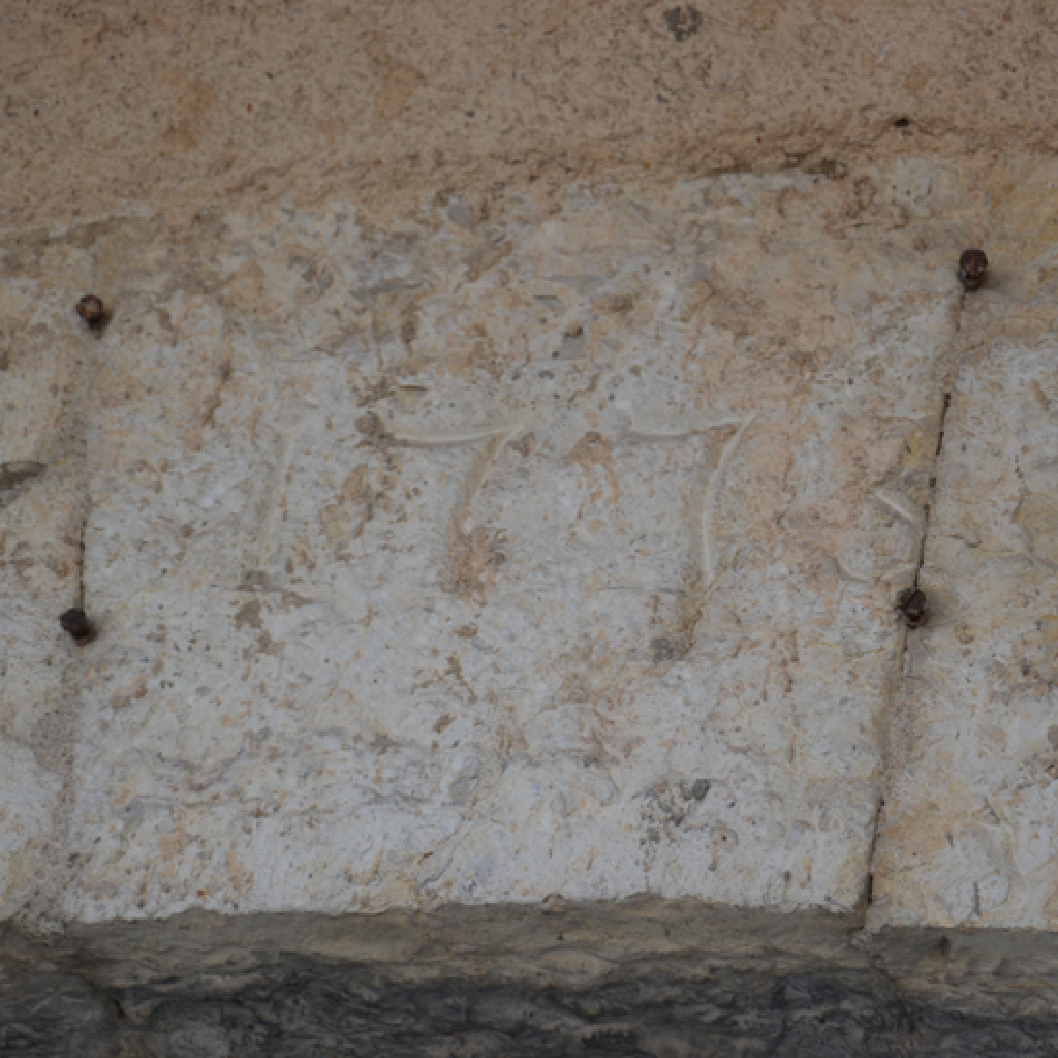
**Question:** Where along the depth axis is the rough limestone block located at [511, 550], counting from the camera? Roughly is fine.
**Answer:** 0.94m

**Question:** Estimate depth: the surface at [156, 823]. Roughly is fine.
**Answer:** 0.93m

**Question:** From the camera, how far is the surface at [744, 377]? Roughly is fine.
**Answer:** 0.94m

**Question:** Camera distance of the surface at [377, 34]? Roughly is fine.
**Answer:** 0.99m

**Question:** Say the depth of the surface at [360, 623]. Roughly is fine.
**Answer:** 0.94m

